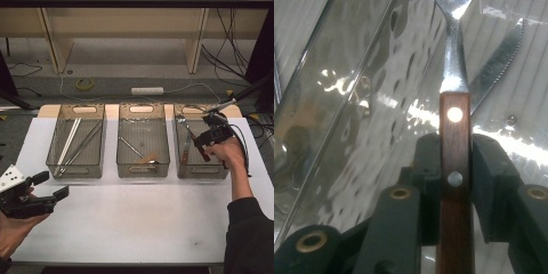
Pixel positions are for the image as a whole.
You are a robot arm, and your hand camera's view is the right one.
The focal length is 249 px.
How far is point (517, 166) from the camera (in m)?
0.17
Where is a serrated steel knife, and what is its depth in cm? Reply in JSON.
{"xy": [497, 59], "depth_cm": 18.8}
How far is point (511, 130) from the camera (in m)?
0.18
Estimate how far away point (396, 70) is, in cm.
15.4
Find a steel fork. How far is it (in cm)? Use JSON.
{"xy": [454, 166], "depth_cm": 8.6}
